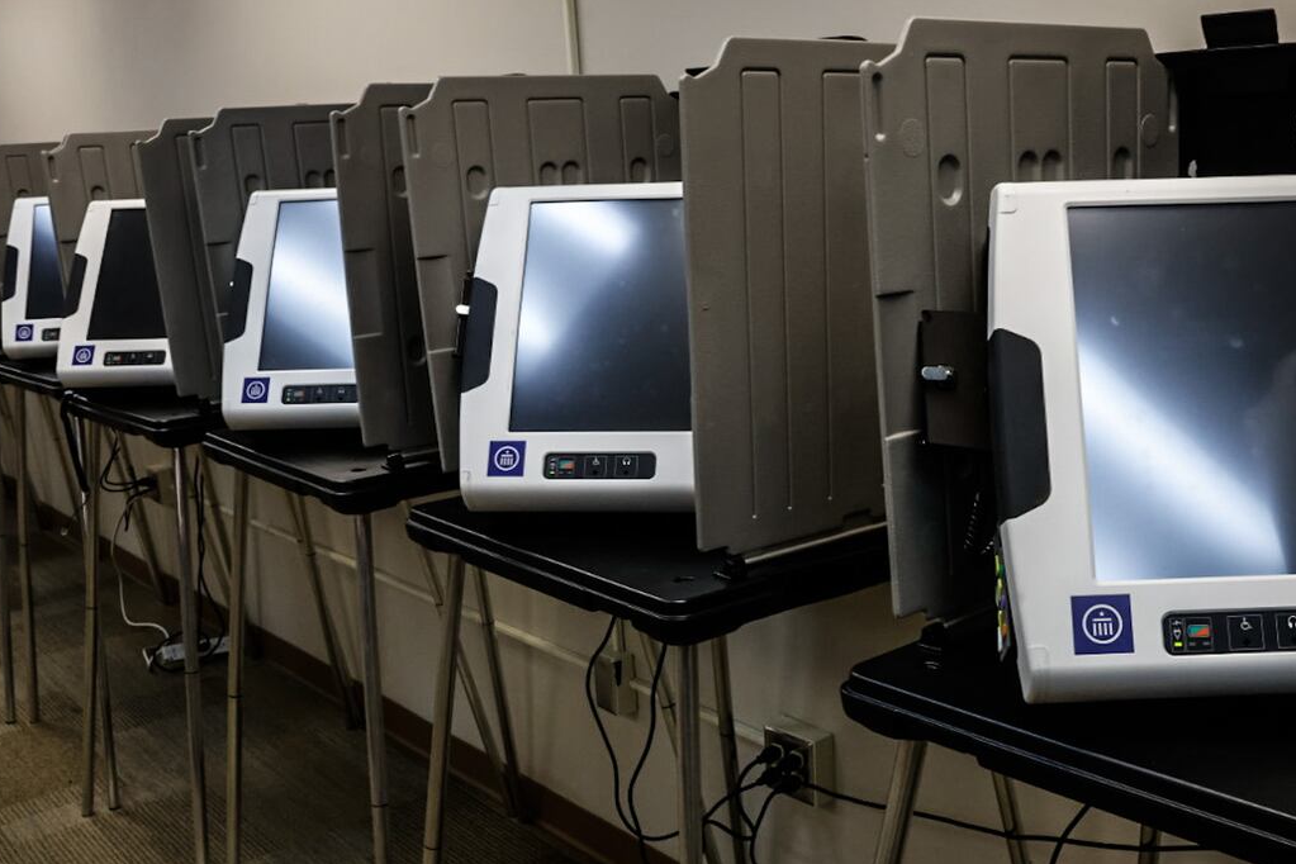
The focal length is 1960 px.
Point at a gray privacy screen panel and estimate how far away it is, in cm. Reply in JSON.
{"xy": [940, 236], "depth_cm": 152.1}
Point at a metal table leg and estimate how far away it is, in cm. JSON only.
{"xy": [381, 791], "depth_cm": 230.4}
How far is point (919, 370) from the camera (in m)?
1.501
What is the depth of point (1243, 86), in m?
1.695
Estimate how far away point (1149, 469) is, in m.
1.399
